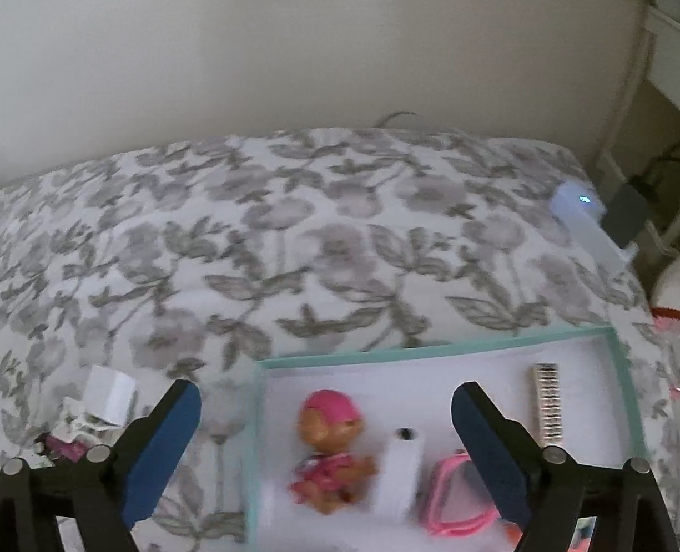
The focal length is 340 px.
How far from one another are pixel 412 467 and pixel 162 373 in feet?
0.660

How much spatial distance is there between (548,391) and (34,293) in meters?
0.533

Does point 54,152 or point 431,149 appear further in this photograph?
point 54,152

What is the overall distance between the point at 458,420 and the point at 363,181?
295 mm

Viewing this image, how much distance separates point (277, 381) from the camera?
9.23 inches

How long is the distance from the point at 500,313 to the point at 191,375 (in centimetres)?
25.6

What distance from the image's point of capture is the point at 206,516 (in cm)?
18.0

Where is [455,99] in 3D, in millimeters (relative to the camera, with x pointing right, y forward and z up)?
(159, 402, 241)

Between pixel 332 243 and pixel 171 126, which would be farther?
pixel 171 126

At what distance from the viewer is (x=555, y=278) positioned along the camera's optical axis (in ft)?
0.921

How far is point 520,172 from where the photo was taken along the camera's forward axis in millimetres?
367

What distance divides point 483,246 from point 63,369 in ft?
1.378

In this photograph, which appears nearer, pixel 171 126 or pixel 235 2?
pixel 235 2

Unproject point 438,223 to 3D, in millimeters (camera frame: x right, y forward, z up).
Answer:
(95, 318, 50)

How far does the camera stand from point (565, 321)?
10.06 inches

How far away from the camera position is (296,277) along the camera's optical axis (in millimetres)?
287

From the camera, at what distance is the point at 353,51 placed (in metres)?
0.361

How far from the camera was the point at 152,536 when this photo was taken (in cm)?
16.6

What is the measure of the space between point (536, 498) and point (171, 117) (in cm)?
54.7

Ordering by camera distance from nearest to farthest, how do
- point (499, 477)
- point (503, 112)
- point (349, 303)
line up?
point (499, 477)
point (349, 303)
point (503, 112)

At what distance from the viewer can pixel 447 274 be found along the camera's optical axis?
0.940ft

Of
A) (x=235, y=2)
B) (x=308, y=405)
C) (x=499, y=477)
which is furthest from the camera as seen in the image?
(x=235, y=2)

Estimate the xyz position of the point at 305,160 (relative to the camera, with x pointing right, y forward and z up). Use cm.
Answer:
(-3.9, 38.0, 13.4)
